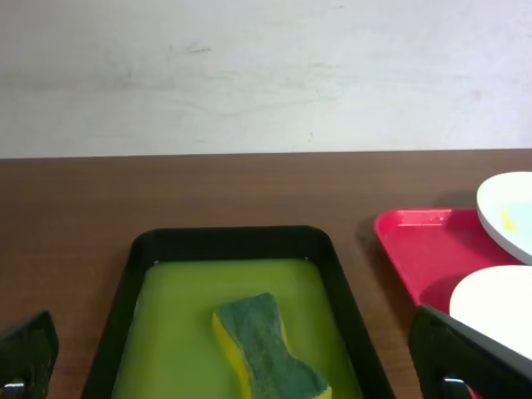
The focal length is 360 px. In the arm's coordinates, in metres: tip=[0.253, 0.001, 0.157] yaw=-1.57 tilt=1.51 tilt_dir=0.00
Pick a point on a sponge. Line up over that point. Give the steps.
Sponge: pixel (275, 377)
Where the gripper would land: below the image
Error right in the image ≈ 0.024 m
Error up in the image ≈ 0.081 m
Image right, in the arm's axes = (cos(yaw), sin(yaw)) = (cos(-1.57), sin(-1.57)) = (0.001, -1.000)
Image up, in the arm's axes = (-sin(yaw), cos(yaw)) = (1.000, 0.001)
Move = error right × image right + error up × image up = 0.024 × (0.001, -1.000) + 0.081 × (1.000, 0.001) = (0.081, -0.024) m
Target = tip + move = (0.253, 0.001) + (0.081, -0.024) = (0.334, -0.023) m
Length of the move = √(0.081² + (-0.024)²) = 0.084 m
Lined up before the move (within 0.02 m)? 0.084 ≥ 0.02, so no
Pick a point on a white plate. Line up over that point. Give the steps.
White plate: pixel (521, 304)
Where the gripper would land: below the image
Error right in the image ≈ 0.249 m
Error up in the image ≈ 0.162 m
Image right, in the arm's axes = (cos(yaw), sin(yaw)) = (cos(-1.57), sin(-1.57)) = (0.001, -1.000)
Image up, in the arm's axes = (-sin(yaw), cos(yaw)) = (1.000, 0.001)
Move = error right × image right + error up × image up = 0.249 × (0.001, -1.000) + 0.162 × (1.000, 0.001) = (0.162, -0.249) m
Target = tip + move = (0.253, 0.001) + (0.162, -0.249) = (0.415, -0.248) m
Length of the move = √(0.162² + (-0.249)²) = 0.297 m
Lined up before the move (within 0.02 m)? 0.297 ≥ 0.02, so no
